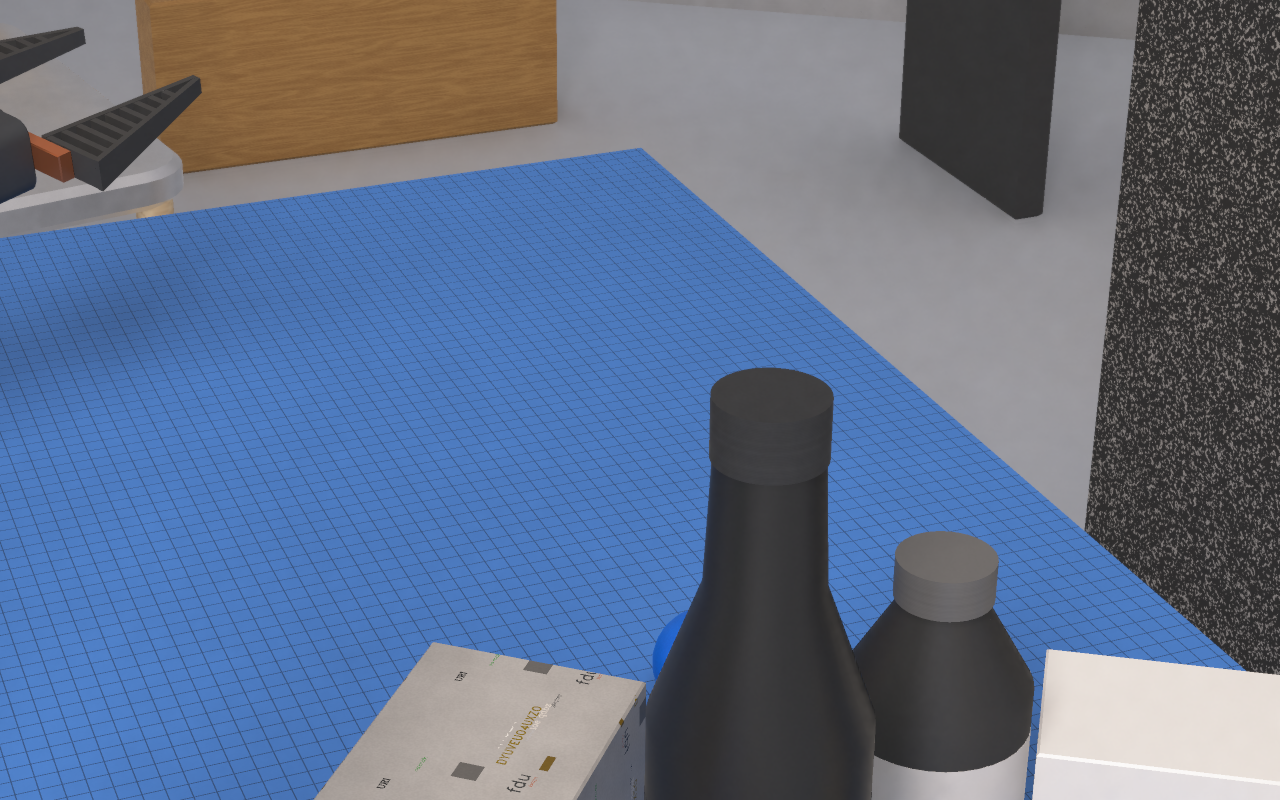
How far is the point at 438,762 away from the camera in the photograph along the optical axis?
73.2 cm

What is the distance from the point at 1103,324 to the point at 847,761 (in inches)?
82.66

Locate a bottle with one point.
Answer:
(946, 678)

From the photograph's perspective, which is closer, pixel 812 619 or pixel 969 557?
pixel 812 619

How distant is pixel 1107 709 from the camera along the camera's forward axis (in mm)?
760

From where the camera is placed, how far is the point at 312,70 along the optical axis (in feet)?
9.97

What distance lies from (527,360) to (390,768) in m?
0.43

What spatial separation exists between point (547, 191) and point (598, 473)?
0.32m

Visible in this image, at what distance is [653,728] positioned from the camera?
24.59 inches

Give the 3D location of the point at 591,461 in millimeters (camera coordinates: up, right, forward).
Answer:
(-26, -21, 1049)

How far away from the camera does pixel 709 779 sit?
0.61 m

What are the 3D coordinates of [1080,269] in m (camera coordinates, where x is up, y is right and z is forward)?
(0.150, 0.505, 2.791)

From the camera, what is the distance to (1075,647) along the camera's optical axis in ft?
3.02

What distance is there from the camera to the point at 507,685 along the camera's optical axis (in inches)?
30.31

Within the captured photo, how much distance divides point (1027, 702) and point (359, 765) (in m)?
0.20

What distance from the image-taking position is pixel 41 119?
6.182 feet

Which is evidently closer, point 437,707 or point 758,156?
point 437,707

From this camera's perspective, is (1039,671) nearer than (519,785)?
No
